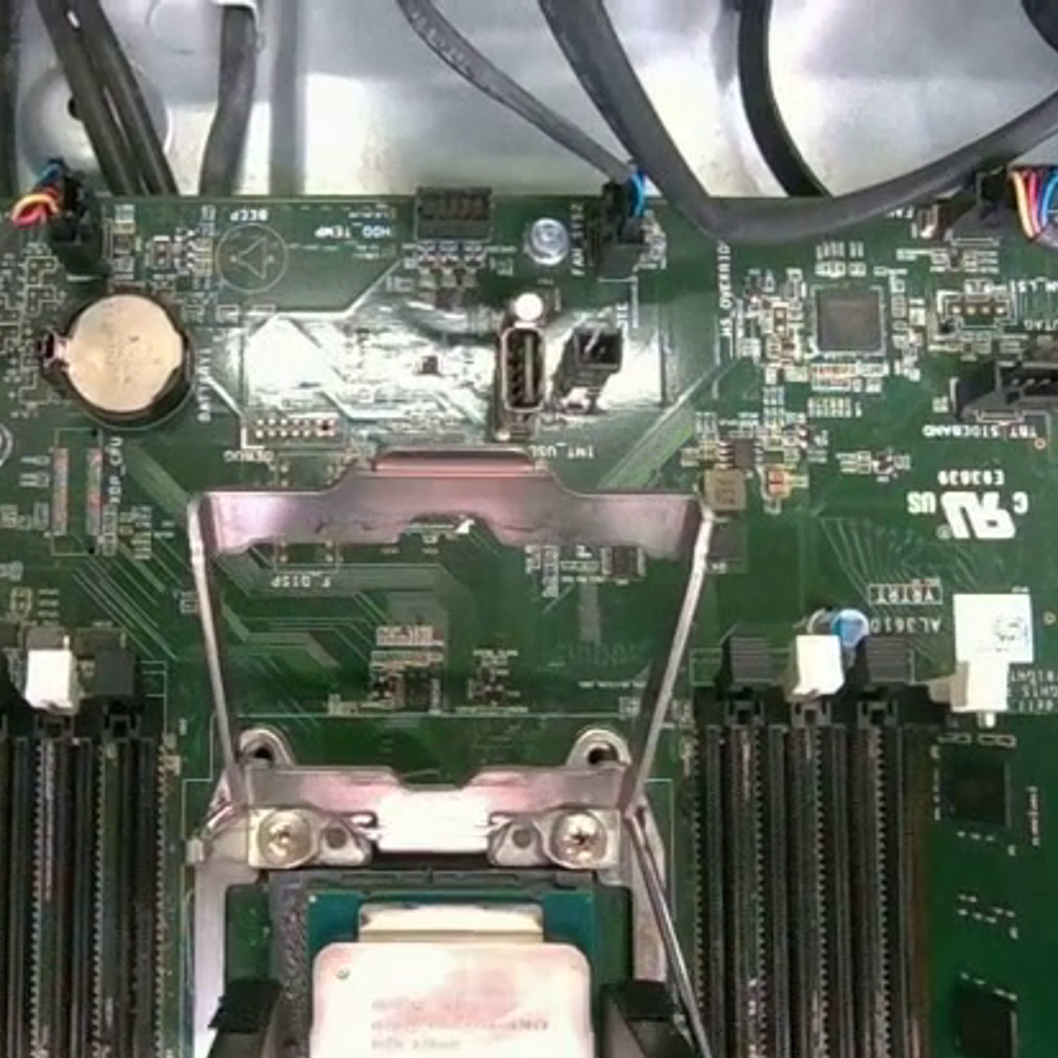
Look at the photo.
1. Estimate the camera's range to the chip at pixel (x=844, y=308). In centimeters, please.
17.2
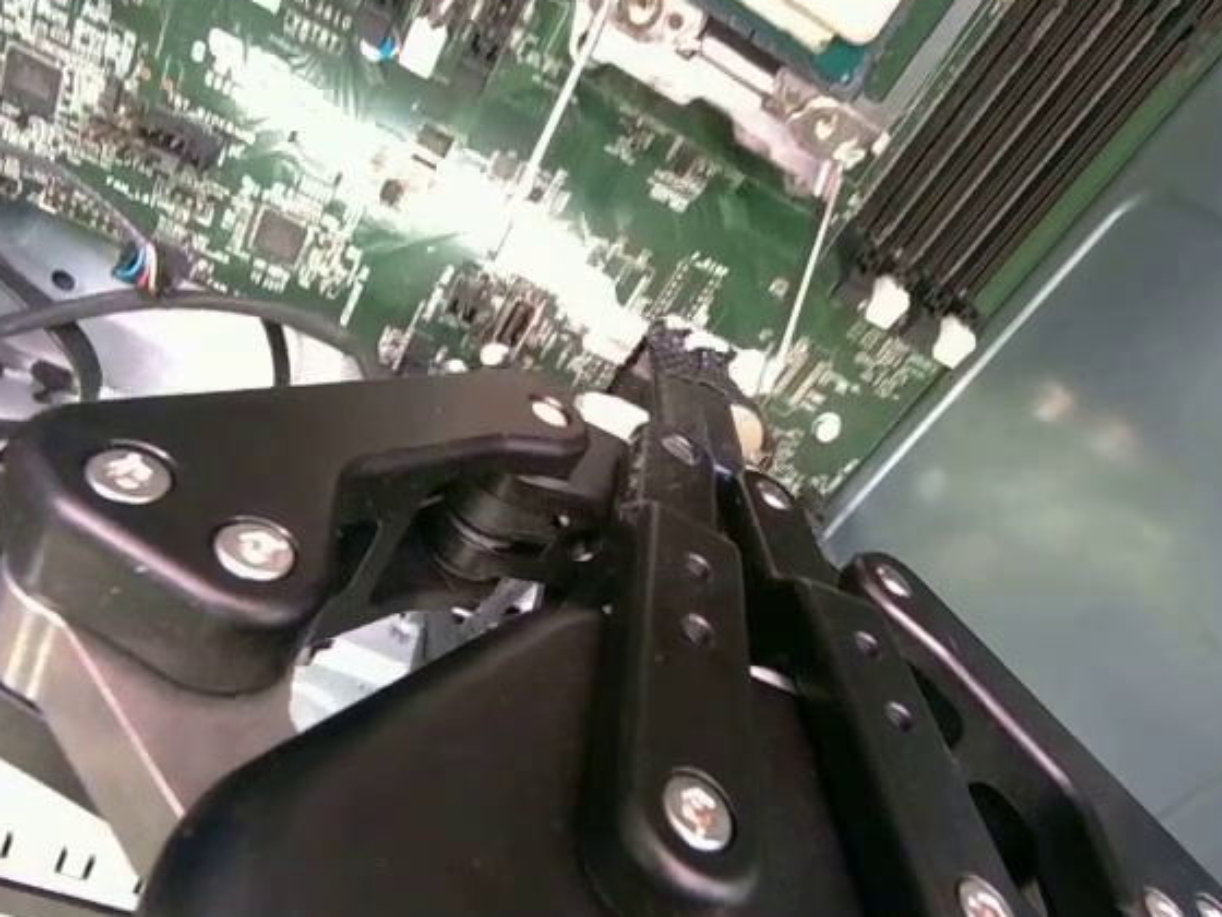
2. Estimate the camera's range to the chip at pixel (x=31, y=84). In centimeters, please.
18.6
